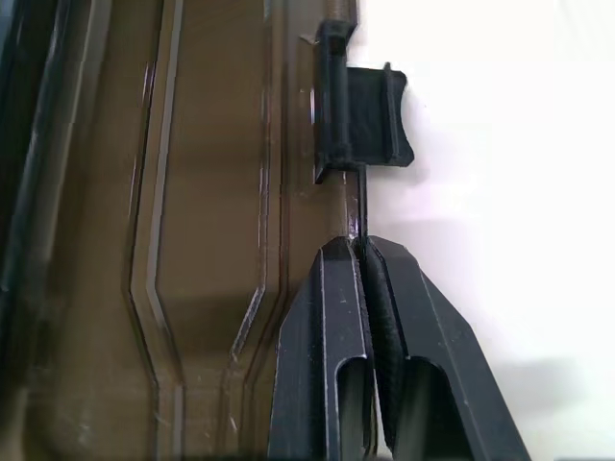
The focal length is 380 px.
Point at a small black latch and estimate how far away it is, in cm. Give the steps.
Pixel: (357, 101)
Edge pixels: (315, 101), (401, 100)
Span in the image = √((401 - 315)² + (101 - 100)²) = 86 px
True span ≈ 2.5 cm
Depth = focal length × true span / span in the image = 380 × 2.5 / 86 = 11.0 cm
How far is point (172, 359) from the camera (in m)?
0.09
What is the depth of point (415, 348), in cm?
6.1
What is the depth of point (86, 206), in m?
0.10
